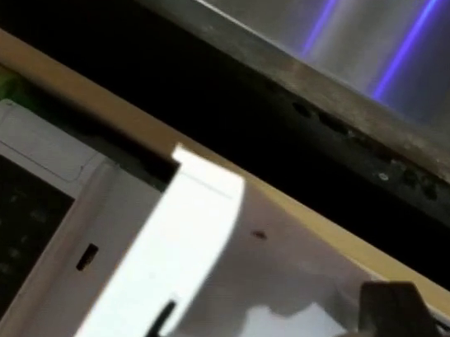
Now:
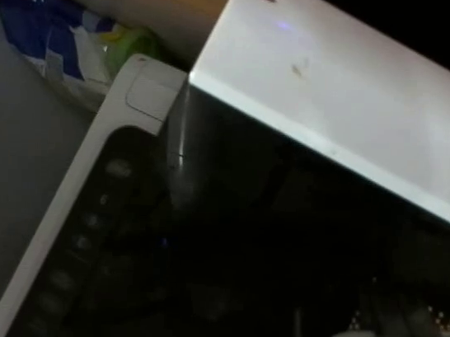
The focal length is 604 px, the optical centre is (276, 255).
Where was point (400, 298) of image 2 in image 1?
on the gripper
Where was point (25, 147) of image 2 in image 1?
out of view
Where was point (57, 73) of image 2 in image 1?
out of view
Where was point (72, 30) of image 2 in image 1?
out of view
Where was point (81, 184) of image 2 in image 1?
out of view
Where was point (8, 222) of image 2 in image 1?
out of view
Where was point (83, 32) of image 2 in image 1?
out of view
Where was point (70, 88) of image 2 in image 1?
out of view
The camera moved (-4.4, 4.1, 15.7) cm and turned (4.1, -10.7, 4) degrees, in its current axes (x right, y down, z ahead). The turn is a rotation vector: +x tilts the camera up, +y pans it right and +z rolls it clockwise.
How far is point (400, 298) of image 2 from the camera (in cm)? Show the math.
Match in image 1: it moves with the camera, so can't triangulate
Estimated depth ~ 15.5 cm
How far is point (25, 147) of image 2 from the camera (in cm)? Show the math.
Match in image 1: out of view, so can't triangulate
Estimated depth ~ 47.2 cm
